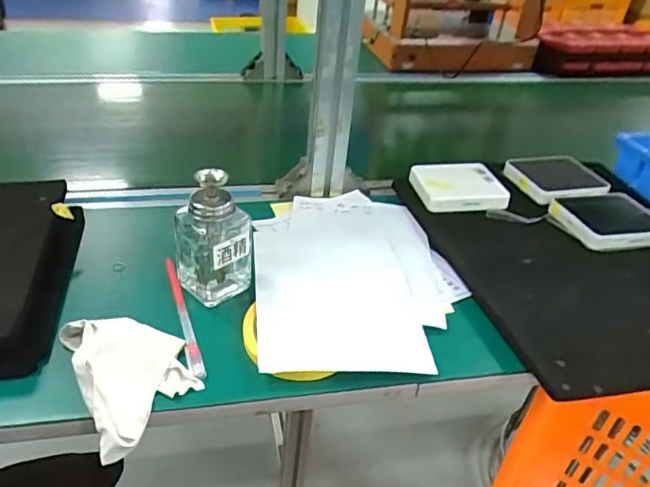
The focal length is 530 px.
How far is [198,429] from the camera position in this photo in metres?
1.134

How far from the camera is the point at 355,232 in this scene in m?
0.586

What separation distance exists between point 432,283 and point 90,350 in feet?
1.033

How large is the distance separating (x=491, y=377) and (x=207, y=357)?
232 millimetres

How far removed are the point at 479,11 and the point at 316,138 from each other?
2.774ft

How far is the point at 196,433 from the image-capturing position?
3.745ft

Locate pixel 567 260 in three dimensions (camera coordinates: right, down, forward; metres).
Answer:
(0.239, 0.017, 0.549)

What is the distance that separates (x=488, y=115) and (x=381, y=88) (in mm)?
244

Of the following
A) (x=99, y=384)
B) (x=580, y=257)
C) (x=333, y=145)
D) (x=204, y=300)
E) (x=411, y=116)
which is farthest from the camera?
(x=411, y=116)

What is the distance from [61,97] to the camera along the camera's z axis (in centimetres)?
84.3

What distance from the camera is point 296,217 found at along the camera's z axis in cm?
61.0

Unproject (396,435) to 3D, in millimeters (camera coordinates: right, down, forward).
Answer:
(161, 436, 1231)

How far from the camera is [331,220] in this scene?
1.982 ft

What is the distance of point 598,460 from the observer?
806 millimetres

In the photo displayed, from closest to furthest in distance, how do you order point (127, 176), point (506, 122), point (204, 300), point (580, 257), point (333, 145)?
point (204, 300)
point (580, 257)
point (333, 145)
point (127, 176)
point (506, 122)

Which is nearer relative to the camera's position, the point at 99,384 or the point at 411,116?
the point at 99,384

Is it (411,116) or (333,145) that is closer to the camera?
(333,145)

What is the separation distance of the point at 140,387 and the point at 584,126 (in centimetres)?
114.6

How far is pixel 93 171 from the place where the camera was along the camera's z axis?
87.9 centimetres

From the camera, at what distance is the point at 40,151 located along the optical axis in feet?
2.989

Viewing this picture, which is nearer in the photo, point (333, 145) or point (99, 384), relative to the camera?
point (99, 384)

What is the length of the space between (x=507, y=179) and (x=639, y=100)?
2.379 ft

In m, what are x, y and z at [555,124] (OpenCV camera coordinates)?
(0.496, -0.257, 1.193)
